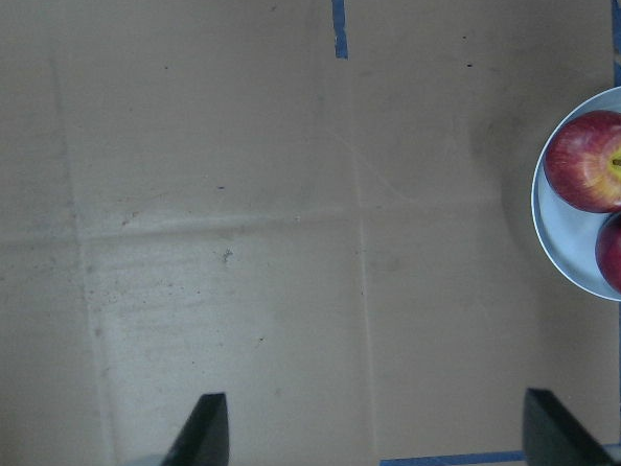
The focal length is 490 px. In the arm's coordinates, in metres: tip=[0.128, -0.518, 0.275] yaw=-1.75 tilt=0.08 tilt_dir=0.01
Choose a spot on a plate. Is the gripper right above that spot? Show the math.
Plate: at (568, 230)
Spot straight below the gripper: (356, 281)
Gap right in the picture ≈ 0.181 m
Gap up in the picture ≈ 0.042 m
Picture right, in the arm's axes = (cos(yaw), sin(yaw)) = (cos(-1.75), sin(-1.75)) = (-0.178, -0.984)
Picture up, in the arm's axes = (-sin(yaw), cos(yaw)) = (0.984, -0.178)
Move = gap right × picture right + gap up × picture up = 0.181 × (-0.178, -0.984) + 0.042 × (0.984, -0.178) = (0.009, -0.186) m
Goal = tip + move = (0.128, -0.518) + (0.009, -0.186) = (0.137, -0.704) m
Length of the move = √(0.009² + (-0.186)²) = 0.186 m
Lined up (within 0.02 m)? 0.186 ≥ 0.02, so no
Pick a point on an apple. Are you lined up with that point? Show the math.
Apple: at (602, 157)
Spot straight below the gripper: (356, 281)
Gap right in the picture ≈ 0.179 m
Gap up in the picture ≈ 0.097 m
Picture right, in the arm's axes = (cos(yaw), sin(yaw)) = (cos(-1.75), sin(-1.75)) = (-0.178, -0.984)
Picture up, in the arm's axes = (-sin(yaw), cos(yaw)) = (0.984, -0.178)
Move = gap right × picture right + gap up × picture up = 0.179 × (-0.178, -0.984) + 0.097 × (0.984, -0.178) = (0.064, -0.193) m
Goal = tip + move = (0.128, -0.518) + (0.064, -0.193) = (0.192, -0.711) m
Length of the move = √(0.064² + (-0.193)²) = 0.203 m
Lined up (within 0.02 m)? 0.203 ≥ 0.02, so no
